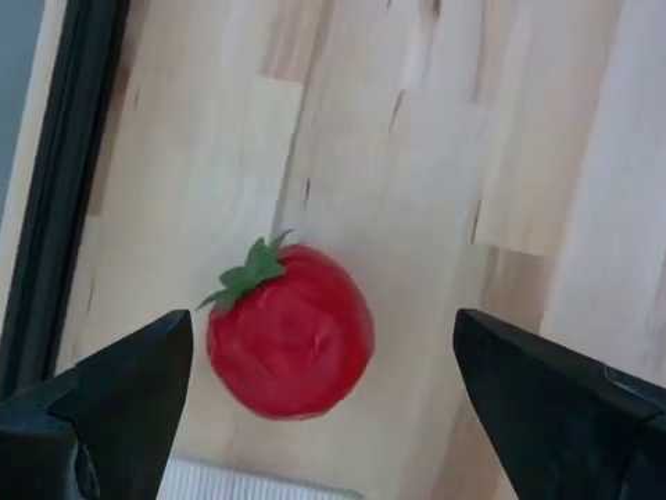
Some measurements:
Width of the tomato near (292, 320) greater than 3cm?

Yes

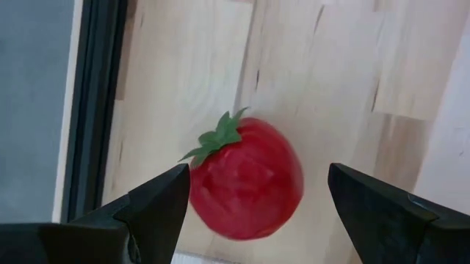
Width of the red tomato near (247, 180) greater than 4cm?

Yes

